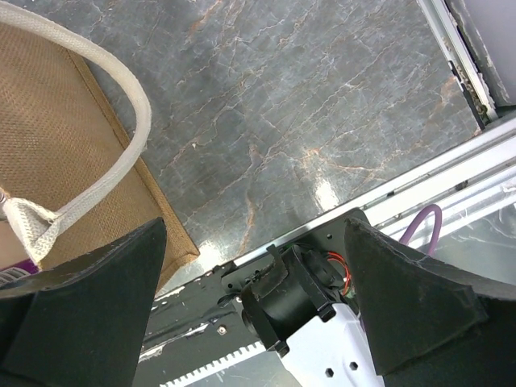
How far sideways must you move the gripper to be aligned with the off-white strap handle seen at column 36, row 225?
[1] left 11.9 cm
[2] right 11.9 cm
1
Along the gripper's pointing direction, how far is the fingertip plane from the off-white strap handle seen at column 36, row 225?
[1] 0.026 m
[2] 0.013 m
2
